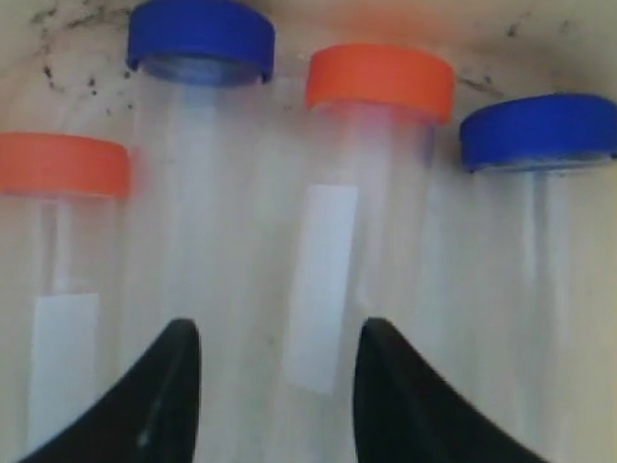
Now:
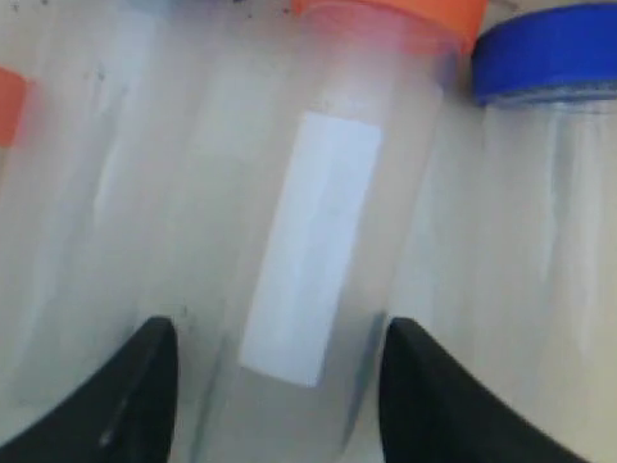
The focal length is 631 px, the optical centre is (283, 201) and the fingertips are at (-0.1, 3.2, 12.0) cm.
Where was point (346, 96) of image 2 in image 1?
[350, 169]
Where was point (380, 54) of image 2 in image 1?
[374, 137]
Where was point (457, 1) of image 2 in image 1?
[432, 95]
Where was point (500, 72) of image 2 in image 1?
[479, 148]
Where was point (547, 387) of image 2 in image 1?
[532, 396]
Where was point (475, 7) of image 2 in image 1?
[447, 98]
